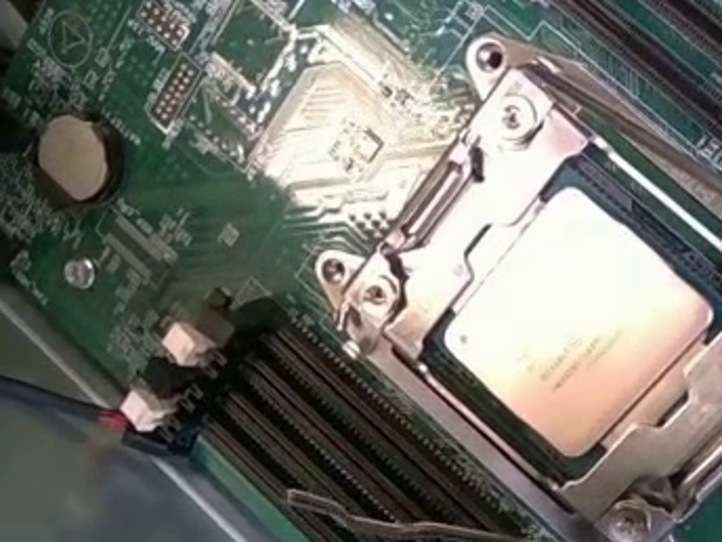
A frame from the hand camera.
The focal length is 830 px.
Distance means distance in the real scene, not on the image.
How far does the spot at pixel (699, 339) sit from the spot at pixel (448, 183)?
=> approximately 5.7 cm
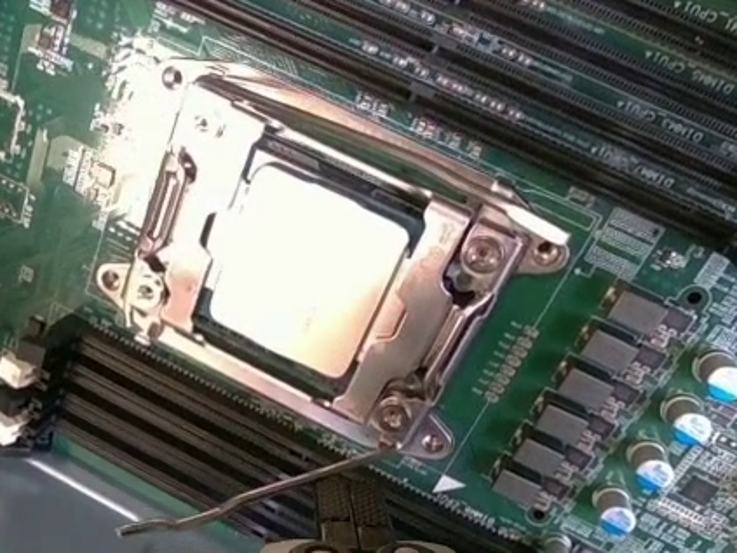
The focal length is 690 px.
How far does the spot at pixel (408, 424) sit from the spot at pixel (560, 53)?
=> approximately 9.1 cm
